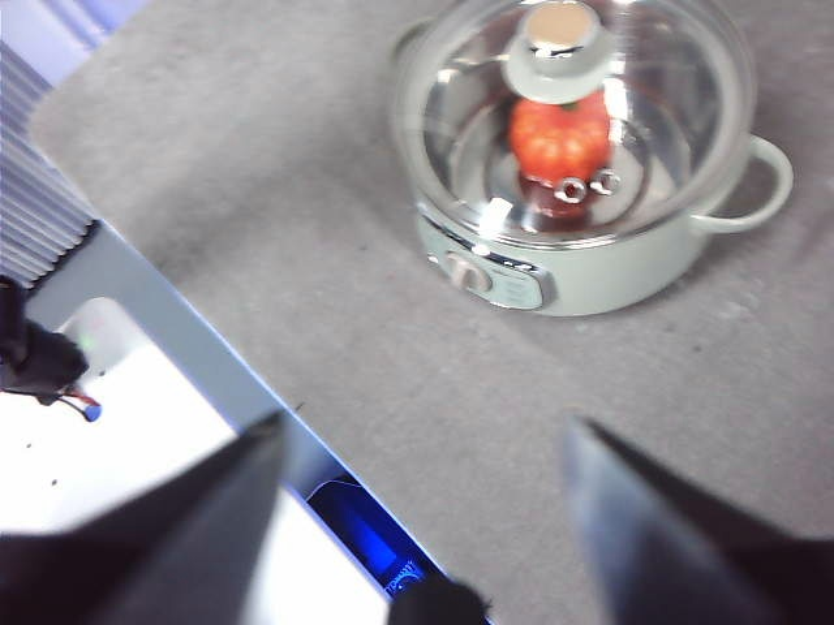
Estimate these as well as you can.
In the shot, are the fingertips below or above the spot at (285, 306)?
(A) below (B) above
(A) below
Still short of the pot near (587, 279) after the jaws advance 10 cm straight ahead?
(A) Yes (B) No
(A) Yes
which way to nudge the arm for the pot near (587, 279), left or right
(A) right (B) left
(A) right
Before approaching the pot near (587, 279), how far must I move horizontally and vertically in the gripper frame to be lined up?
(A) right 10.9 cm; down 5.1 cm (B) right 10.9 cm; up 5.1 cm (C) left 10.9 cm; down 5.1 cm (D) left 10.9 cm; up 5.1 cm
(A) right 10.9 cm; down 5.1 cm
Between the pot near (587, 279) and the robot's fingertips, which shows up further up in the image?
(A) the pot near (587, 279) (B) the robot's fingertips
(A) the pot near (587, 279)
